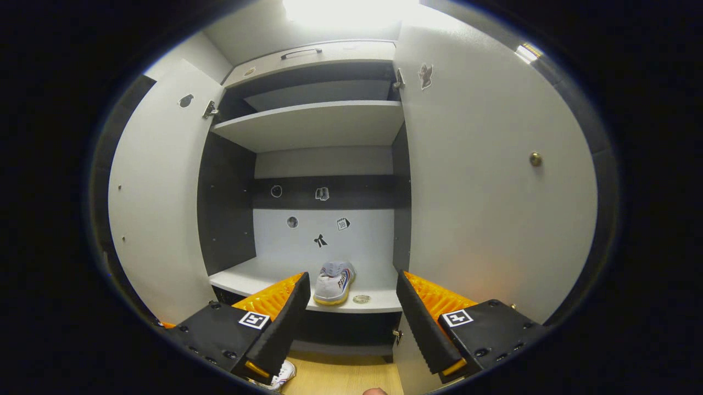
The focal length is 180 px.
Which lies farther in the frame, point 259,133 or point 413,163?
point 259,133

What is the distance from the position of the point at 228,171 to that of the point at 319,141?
295 mm

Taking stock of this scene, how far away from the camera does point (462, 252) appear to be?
0.130 metres

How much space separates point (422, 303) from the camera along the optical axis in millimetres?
87

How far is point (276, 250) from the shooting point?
21.18 inches

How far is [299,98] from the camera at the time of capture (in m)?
0.431

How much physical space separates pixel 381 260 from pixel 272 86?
0.684 m

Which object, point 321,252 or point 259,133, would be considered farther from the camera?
point 321,252

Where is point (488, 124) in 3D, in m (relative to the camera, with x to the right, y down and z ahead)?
(0.097, -0.063, 0.085)

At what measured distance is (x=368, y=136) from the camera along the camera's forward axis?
470 millimetres

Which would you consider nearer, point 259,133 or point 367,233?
point 259,133

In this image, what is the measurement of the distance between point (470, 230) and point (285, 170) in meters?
0.556

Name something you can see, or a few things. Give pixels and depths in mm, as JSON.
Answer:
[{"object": "small round sticker", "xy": [360, 298], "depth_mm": 312}]

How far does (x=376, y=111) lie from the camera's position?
1.064 ft

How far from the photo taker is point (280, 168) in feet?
1.806

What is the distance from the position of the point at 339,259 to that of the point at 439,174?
0.453 metres

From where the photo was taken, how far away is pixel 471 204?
0.121m

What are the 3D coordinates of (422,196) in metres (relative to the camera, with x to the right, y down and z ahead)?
(0.099, -0.008, 0.235)
